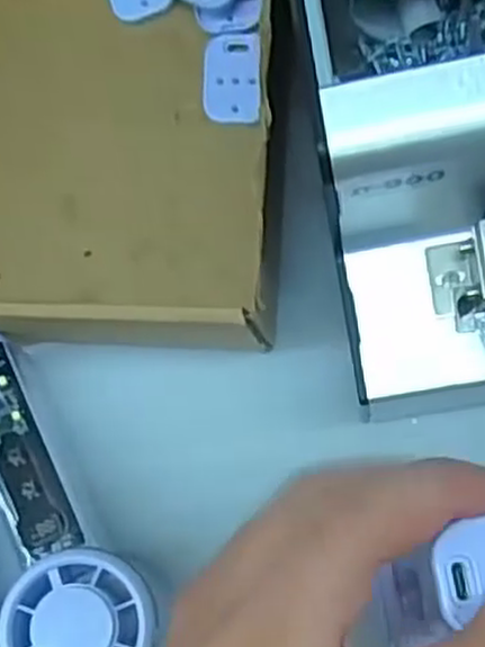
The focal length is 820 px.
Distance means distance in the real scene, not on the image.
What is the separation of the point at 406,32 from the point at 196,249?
0.395 ft

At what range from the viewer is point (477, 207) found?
0.281 metres

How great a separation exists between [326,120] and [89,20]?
0.687 feet

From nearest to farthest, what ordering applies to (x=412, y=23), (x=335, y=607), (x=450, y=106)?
(x=335, y=607) < (x=450, y=106) < (x=412, y=23)

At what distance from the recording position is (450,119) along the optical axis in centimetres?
22.5

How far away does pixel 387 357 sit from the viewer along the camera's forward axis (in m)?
0.371

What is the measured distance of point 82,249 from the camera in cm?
38.0

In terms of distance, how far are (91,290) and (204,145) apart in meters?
0.081

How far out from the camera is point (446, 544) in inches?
7.58

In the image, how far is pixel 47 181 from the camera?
39.1 cm

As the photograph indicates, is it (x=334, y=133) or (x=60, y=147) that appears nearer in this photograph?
(x=334, y=133)

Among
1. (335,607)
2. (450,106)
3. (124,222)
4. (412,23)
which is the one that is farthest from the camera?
(124,222)

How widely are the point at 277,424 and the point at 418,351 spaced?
7.2 centimetres

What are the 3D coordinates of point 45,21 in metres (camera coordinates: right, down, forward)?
(-0.088, -0.133, 0.403)

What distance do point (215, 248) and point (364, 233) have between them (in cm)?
9.5

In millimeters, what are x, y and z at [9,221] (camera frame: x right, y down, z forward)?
(-104, -44, 391)

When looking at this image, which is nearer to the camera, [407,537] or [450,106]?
[407,537]

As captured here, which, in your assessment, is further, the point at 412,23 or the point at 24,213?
the point at 24,213

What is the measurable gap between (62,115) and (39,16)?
0.153 ft

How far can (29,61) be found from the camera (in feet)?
1.321

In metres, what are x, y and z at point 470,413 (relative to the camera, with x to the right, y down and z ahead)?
(0.100, 0.040, 0.354)

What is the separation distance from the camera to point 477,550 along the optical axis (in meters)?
0.192

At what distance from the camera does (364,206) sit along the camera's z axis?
0.286 meters
